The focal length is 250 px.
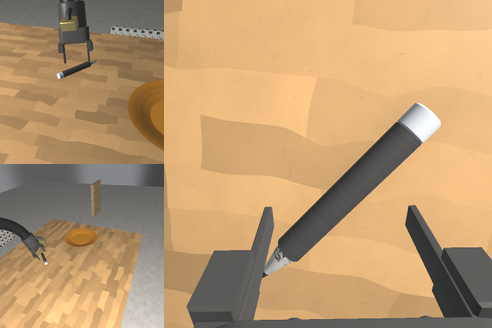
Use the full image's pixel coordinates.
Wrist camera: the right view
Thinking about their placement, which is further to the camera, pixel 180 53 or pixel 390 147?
pixel 180 53

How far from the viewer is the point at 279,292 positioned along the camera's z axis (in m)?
0.166

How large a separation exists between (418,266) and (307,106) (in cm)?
11.7

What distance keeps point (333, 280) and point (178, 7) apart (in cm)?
19.2

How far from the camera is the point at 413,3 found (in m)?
0.130

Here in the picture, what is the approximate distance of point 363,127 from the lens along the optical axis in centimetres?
14.3

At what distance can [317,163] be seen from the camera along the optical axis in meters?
0.149

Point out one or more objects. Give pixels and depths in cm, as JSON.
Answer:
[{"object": "marker", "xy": [354, 185], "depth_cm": 13.1}]

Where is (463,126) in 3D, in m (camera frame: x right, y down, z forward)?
(0.074, -0.020, 0.137)

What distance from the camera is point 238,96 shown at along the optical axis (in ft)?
0.486

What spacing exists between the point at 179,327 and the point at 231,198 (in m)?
0.111

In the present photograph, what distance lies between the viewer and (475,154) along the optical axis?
0.139m

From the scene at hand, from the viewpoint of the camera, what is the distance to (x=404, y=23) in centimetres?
13.2

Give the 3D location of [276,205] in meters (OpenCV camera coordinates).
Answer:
(-0.032, 0.027, 0.157)

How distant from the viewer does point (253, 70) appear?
0.145 m

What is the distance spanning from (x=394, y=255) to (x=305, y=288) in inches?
2.47
